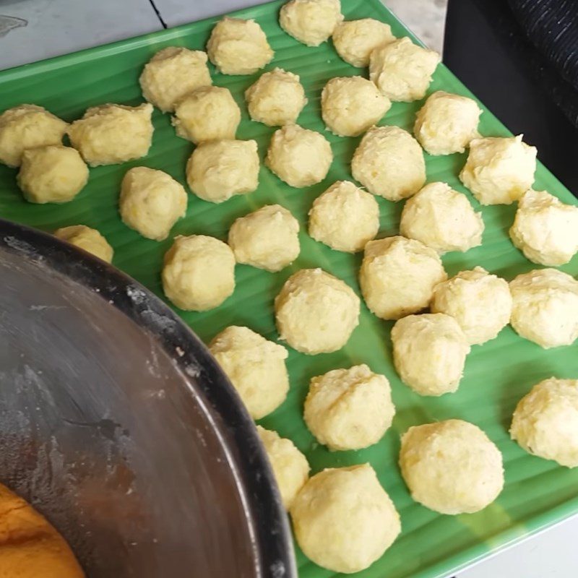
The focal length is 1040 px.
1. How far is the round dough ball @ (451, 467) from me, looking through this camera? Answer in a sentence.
From the lens, the round dough ball @ (451, 467) is about 39.5 cm away.
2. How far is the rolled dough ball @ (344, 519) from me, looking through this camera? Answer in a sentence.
From the lens, the rolled dough ball @ (344, 519) is about 38.0 cm away.
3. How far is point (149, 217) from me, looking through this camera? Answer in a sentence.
From the lens, point (149, 217) is about 45.5 cm away.
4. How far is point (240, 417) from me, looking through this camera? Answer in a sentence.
From the lens, point (240, 417) is about 28.8 cm away.
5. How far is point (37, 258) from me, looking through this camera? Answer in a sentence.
From the lens, point (37, 258) is about 30.4 cm away.
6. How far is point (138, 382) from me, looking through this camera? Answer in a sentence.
From the lens, point (138, 382) is about 31.1 cm away.
